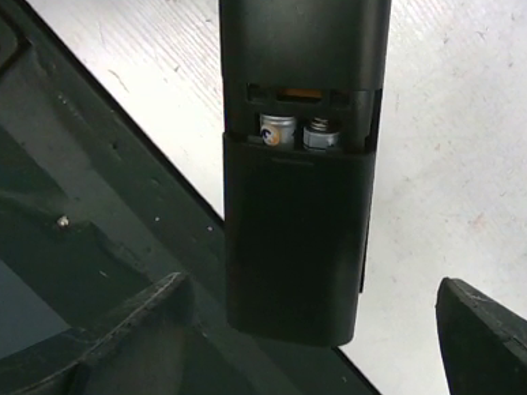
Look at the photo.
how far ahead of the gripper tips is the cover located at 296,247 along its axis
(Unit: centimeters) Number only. 0.6
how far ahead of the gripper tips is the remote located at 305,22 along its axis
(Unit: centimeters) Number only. 2.7
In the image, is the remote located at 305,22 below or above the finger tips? above
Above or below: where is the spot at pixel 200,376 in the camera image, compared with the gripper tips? below
